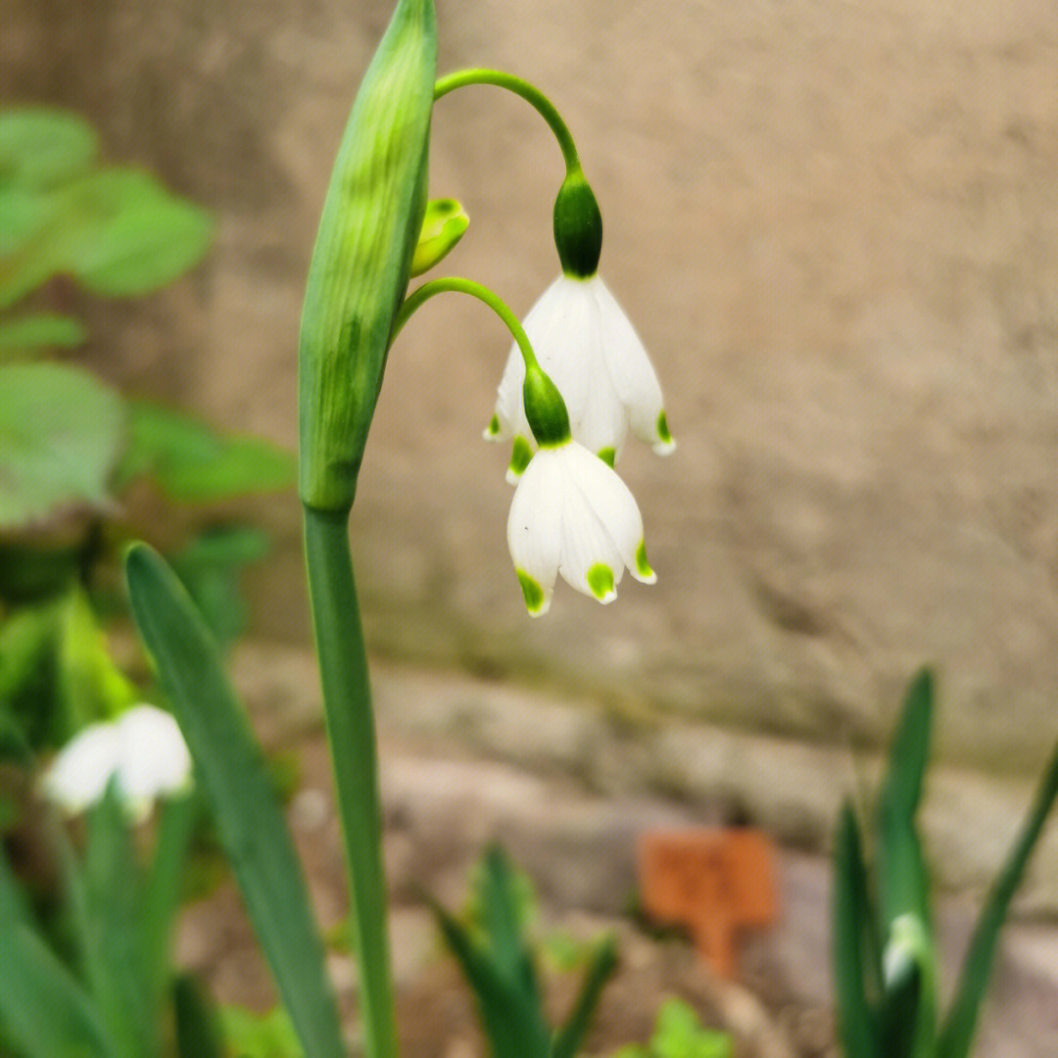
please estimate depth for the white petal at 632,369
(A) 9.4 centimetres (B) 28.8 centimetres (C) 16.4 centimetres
(C) 16.4 centimetres
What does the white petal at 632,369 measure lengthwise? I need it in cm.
2.0 centimetres
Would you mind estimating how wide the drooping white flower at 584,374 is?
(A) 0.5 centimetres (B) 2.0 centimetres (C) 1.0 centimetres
(B) 2.0 centimetres
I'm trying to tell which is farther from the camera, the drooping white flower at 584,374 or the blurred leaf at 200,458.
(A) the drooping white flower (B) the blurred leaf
(B) the blurred leaf
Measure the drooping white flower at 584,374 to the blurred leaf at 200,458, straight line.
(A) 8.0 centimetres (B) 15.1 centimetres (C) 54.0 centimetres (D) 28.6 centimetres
(B) 15.1 centimetres
